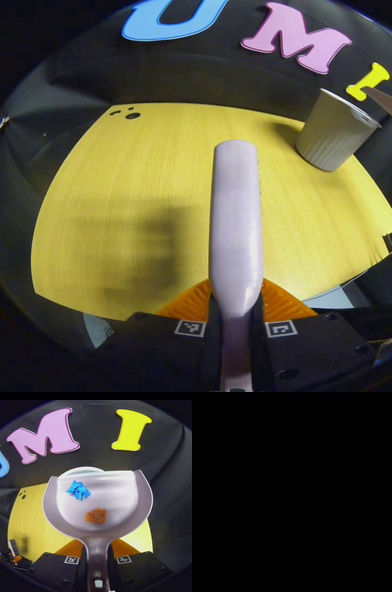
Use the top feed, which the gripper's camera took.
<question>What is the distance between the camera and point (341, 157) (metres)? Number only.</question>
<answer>0.330</answer>
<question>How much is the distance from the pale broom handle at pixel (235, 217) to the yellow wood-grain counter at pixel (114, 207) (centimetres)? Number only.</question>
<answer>25.8</answer>
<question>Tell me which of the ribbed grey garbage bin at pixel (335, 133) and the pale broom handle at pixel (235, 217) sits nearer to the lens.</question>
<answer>pale broom handle</answer>
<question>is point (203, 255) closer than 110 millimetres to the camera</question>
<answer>no</answer>
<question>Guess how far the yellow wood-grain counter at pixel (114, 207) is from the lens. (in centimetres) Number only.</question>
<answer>29.9</answer>
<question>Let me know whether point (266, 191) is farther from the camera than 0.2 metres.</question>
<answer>yes</answer>
